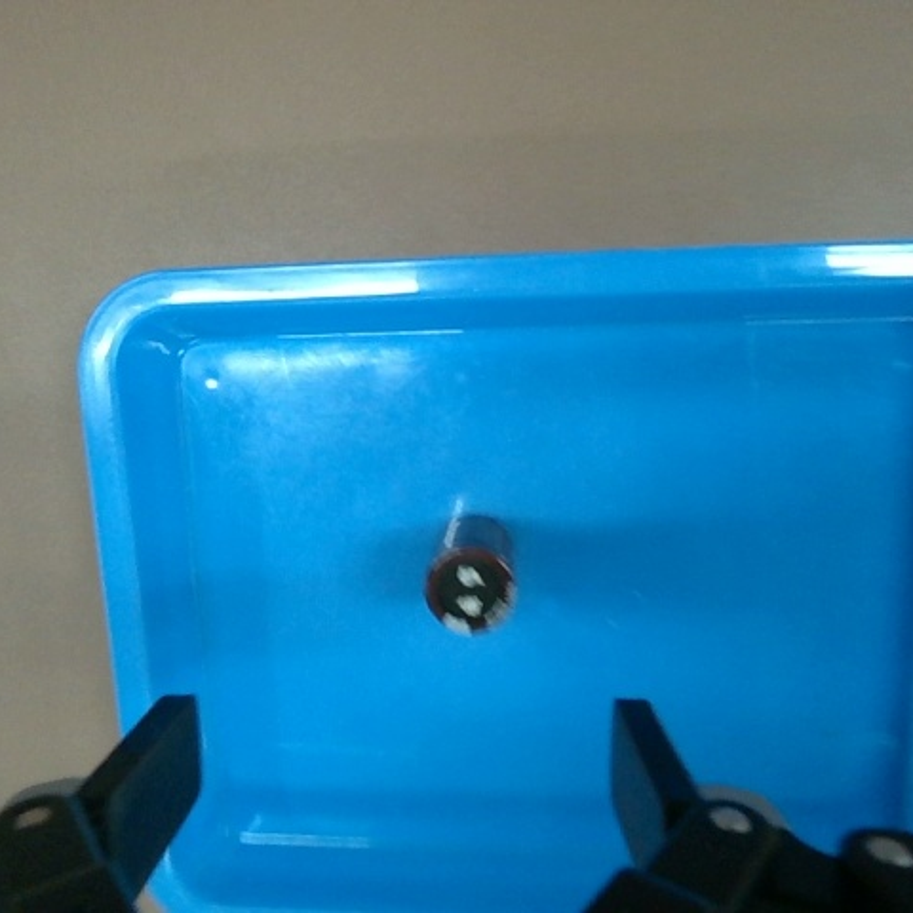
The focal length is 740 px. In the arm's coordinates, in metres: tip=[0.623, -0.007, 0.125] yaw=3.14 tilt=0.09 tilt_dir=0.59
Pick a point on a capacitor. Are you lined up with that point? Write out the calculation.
Capacitor: pixel (470, 582)
Going straight down, the gripper lands at: (438, 615)
Offset right in the picture ~ 0.011 m
Offset up in the picture ~ 0.011 m
Picture right, in the arm's axes = (cos(yaw), sin(yaw)) = (cos(3.14), sin(3.14)) = (-1.000, 0.002)
Picture up, in the arm's axes = (-sin(yaw), cos(yaw)) = (-0.002, -1.000)
Move = offset right * picture right + offset up * picture up = 0.011 * (-1.000, 0.002) + 0.011 * (-0.002, -1.000) = (-0.011, -0.011) m
Target = tip + move = (0.623, -0.007) + (-0.011, -0.011) = (0.612, -0.018) m
Distance to move = sqrt((-0.011)**2 + (-0.011)**2) = 0.016 m
Lined up (within 0.02 m)? 0.016 < 0.02, so yes
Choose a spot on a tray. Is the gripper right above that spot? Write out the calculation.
Tray: pixel (113, 476)
Going straight down, the gripper lands at: (438, 615)
Offset right in the picture ~ -0.118 m
Offset up in the picture ~ 0.047 m
Picture right, in the arm's axes = (cos(yaw), sin(yaw)) = (cos(3.14), sin(3.14)) = (-1.000, 0.002)
Picture up, in the arm's axes = (-sin(yaw), cos(yaw)) = (-0.002, -1.000)
Move = offset right * picture right + offset up * picture up = -0.118 * (-1.000, 0.002) + 0.047 * (-0.002, -1.000) = (0.118, -0.047) m
Target = tip + move = (0.623, -0.007) + (0.118, -0.047) = (0.741, -0.054) m
Distance to move = sqrt(0.118**2 + (-0.047)**2) = 0.127 m
Lined up (within 0.02 m)? 0.127 >= 0.02, so no
